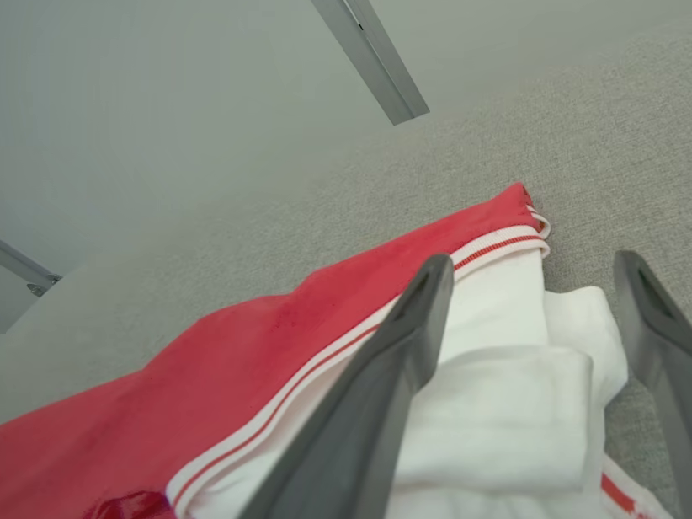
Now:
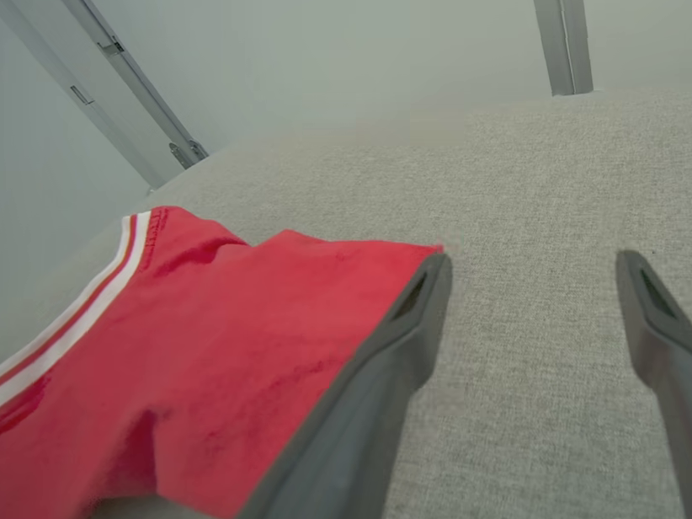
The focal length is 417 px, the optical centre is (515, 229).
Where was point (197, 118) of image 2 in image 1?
[48, 250]
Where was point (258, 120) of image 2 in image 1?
[113, 233]
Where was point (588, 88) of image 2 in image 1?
[425, 110]
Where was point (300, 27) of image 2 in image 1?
[122, 130]
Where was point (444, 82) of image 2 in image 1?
[288, 145]
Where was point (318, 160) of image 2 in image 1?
[132, 272]
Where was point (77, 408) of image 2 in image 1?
out of view
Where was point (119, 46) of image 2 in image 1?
out of view
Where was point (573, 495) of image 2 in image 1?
out of view
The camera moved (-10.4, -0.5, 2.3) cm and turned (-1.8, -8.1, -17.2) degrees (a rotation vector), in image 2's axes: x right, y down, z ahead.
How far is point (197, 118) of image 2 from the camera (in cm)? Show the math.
In image 1: (48, 250)
Lens distortion: too large to triangulate
Estimated depth ≈ 102.6 cm
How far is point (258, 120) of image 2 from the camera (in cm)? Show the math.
In image 1: (113, 233)
Lens distortion: too large to triangulate
Estimated depth ≈ 96.8 cm
